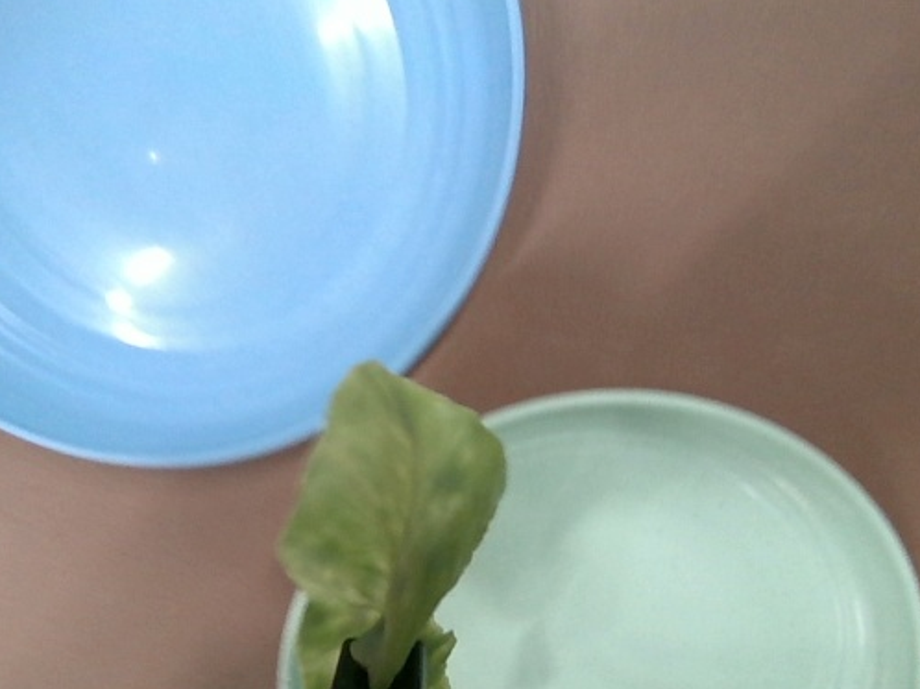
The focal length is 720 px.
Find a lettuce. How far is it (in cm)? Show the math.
Location: (387, 523)
Edge pixels: (289, 521), (467, 566)
Size in the image = √((467 - 289)² + (566 - 521)²) = 184 px
Actual size ≈ 4.1 cm
Depth = focal length · actual size / size in the image = 720 · 4.1 / 184 = 16.0 cm
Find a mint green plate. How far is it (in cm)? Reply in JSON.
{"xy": [704, 597], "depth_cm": 22.1}
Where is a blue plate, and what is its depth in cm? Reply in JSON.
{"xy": [152, 191], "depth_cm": 20.6}
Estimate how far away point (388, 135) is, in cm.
19.6
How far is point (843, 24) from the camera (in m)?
0.193
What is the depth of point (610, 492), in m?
0.215
